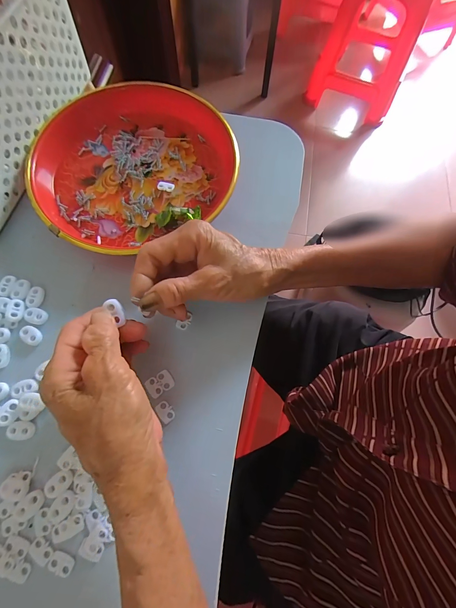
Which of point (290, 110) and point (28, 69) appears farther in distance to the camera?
point (290, 110)

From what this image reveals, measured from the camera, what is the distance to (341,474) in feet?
0.898

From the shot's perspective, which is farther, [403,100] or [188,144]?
[403,100]

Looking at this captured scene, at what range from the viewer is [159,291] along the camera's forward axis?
20.7 cm

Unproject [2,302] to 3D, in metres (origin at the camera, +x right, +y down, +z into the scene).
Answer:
(-0.218, -0.001, 0.267)

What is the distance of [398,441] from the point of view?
0.777 feet

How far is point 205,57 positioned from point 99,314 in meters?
1.726

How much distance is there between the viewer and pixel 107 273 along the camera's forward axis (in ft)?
0.935

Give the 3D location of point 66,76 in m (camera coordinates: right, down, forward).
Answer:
(-0.183, -0.258, 0.312)

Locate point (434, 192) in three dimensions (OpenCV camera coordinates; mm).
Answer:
(1194, -641, 1591)

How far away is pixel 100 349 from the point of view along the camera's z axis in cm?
17.7

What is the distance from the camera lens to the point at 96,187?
1.013ft

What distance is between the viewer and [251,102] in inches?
54.51

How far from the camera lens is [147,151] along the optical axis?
1.057 ft

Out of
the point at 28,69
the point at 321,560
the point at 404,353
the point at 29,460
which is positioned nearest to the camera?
the point at 29,460

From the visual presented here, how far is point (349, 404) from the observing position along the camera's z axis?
1.022ft

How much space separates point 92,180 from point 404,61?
152.3 centimetres

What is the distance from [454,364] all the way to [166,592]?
25.3 centimetres

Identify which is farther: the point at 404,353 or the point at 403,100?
the point at 403,100

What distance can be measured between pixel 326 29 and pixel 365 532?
212.2 centimetres

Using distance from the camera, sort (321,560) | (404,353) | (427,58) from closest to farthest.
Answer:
(321,560) < (404,353) < (427,58)

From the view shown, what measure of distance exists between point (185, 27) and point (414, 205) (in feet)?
4.910

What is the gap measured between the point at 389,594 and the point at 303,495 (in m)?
0.155
